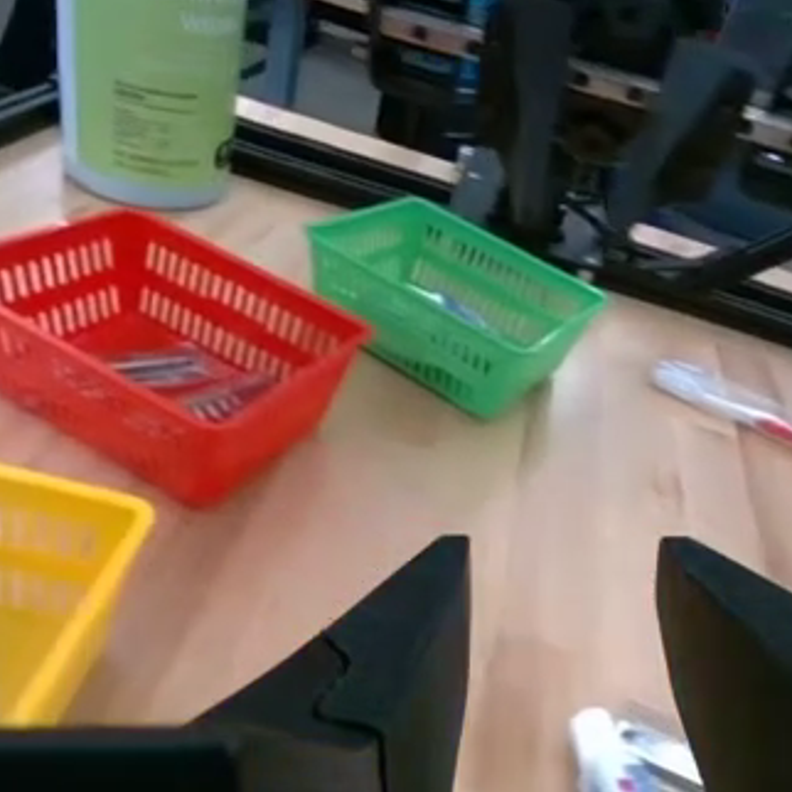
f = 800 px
Where, left or right, would the yellow bin at pixel (28, 539) be in a left-right mirrored copy of the picture?
Right
If only the left half of the picture were blacked out, would the red bin at pixel (92, 289) be mostly blacked out too?
Yes
